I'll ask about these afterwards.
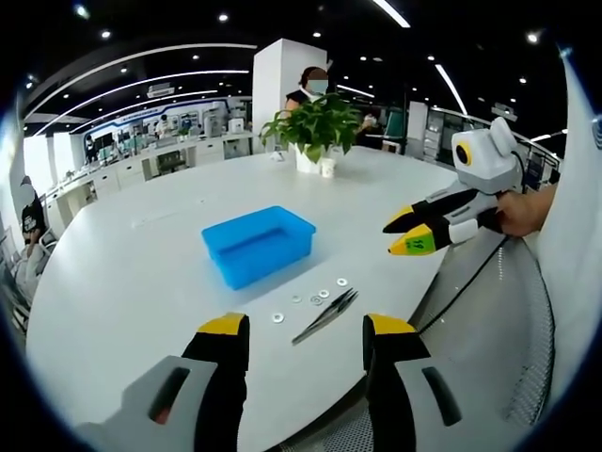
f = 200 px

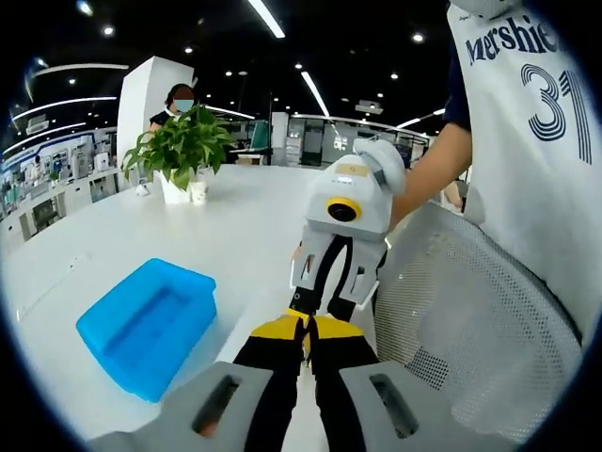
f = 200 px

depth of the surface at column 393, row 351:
19 cm.
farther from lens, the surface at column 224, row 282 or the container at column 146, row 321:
The surface at column 224, row 282.
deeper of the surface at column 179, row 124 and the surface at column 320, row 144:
The surface at column 320, row 144.
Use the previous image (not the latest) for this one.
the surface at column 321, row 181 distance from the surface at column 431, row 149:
534 cm.
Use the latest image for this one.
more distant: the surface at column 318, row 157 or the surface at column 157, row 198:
The surface at column 318, row 157.
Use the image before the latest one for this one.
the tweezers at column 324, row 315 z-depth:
24 cm.
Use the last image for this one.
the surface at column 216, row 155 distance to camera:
59 cm.
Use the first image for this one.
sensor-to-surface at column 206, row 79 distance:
382 cm.
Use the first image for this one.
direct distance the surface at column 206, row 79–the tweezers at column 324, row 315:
613 cm.
